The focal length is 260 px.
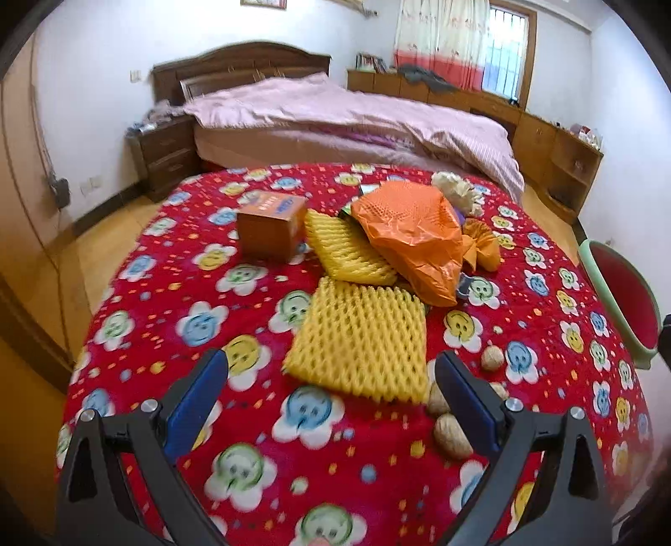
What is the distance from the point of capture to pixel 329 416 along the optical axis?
12.9cm

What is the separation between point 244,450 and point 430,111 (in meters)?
1.961

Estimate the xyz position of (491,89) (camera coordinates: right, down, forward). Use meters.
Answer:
(2.037, -2.406, 2.152)

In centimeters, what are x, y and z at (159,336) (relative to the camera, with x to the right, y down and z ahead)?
(-12.7, 4.3, 15.6)

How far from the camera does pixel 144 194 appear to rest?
4.883 ft

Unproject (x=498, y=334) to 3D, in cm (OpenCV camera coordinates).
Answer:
(13.0, 4.4, 16.7)

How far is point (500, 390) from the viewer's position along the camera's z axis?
0.126 meters

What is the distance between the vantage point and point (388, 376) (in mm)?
130

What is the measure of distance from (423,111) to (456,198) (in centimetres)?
160.6

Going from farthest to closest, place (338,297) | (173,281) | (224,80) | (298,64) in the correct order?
(298,64), (224,80), (173,281), (338,297)

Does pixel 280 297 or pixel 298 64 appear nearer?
pixel 280 297

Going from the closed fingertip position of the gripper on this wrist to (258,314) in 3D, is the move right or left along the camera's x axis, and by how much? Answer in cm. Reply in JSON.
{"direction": "left", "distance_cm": 5.3}

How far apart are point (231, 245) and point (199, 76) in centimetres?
207.4

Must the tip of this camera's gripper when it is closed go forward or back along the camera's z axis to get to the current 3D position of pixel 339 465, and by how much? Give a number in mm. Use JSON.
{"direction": "back", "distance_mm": 22}

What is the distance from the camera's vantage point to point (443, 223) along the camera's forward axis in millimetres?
197

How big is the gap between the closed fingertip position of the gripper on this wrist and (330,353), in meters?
0.015

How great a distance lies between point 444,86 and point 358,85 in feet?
3.878

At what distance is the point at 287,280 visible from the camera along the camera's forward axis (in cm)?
20.0

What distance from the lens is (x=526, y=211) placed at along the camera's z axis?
161.6 centimetres

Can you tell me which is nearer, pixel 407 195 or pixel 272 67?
pixel 407 195

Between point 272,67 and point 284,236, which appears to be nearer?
point 284,236

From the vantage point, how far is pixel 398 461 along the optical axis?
4.30 inches

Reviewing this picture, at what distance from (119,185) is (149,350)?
6.426 ft

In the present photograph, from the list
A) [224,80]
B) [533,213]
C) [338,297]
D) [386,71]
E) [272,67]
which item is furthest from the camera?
[386,71]

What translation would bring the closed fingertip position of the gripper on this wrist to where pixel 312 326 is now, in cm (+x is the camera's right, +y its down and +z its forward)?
(-1.2, -0.5, 2.4)

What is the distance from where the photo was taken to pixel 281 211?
0.649ft

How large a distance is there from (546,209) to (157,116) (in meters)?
3.236
